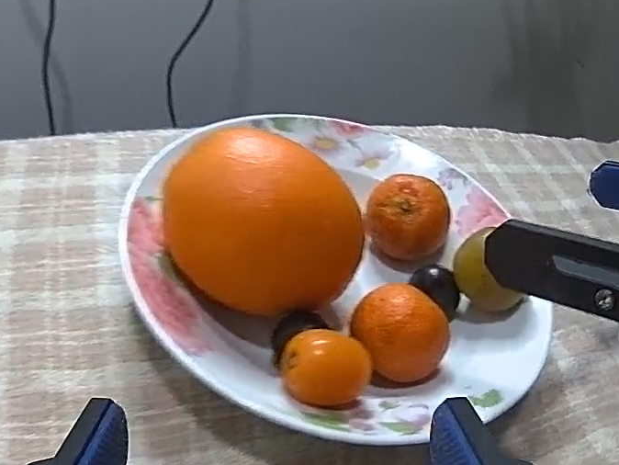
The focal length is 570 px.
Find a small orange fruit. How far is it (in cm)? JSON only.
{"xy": [399, 323], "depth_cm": 19.0}
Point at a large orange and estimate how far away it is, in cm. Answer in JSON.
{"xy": [262, 224], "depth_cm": 18.1}
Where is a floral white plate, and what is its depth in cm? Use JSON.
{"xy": [497, 353], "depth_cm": 20.7}
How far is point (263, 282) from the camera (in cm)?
18.8
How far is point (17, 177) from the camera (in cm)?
25.9
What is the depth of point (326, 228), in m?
0.19
